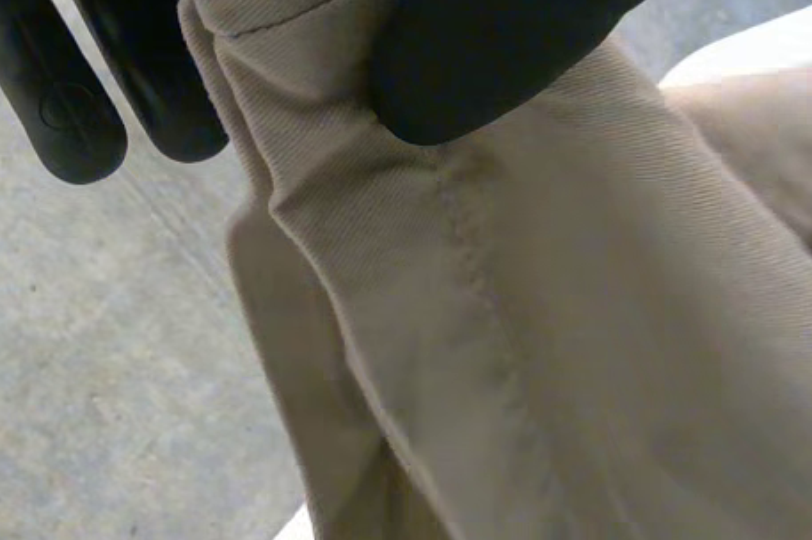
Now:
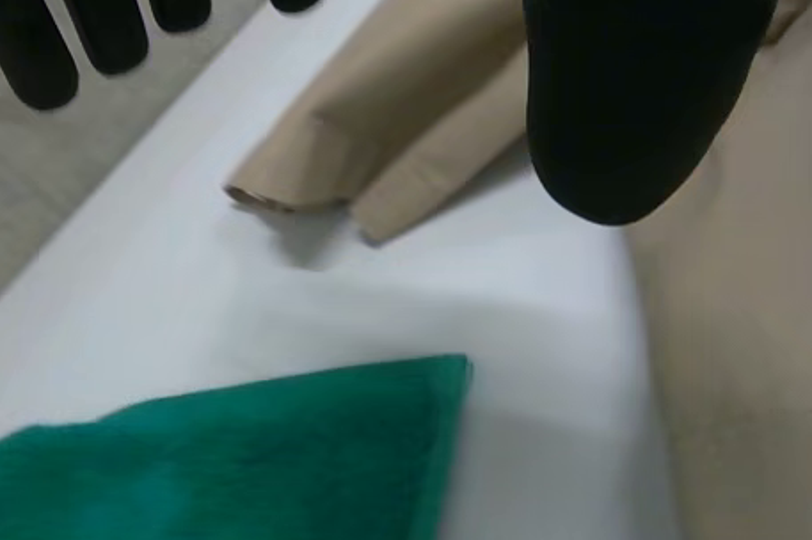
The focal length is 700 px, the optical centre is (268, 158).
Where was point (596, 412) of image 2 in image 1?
out of view
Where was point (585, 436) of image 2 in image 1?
out of view
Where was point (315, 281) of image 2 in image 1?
out of view
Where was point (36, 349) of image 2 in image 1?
out of view
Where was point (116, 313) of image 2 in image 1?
out of view
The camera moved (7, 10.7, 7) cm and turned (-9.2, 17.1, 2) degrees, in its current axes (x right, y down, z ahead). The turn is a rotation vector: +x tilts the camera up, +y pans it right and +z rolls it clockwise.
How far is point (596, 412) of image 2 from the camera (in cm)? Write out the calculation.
Same point in image 1: out of view, so can't triangulate
Estimated depth ≈ 17.4 cm
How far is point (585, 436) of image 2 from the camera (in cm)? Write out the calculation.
Same point in image 1: out of view, so can't triangulate
Estimated depth ≈ 17.1 cm
